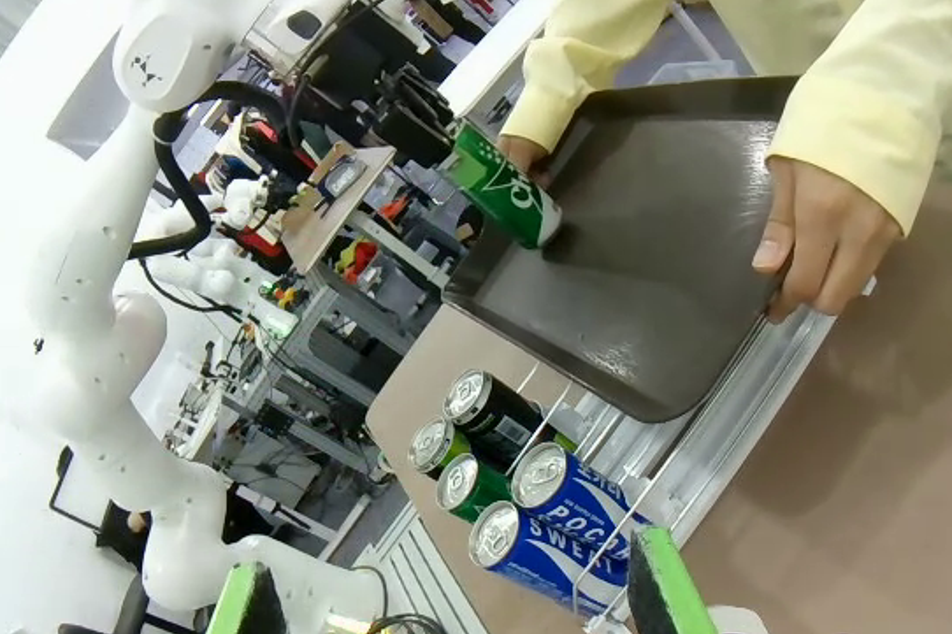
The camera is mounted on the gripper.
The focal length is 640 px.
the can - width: 2.0 inches
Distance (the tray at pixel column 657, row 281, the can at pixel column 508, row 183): 6.3 inches
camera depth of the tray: 19.0 inches
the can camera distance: 21.2 inches
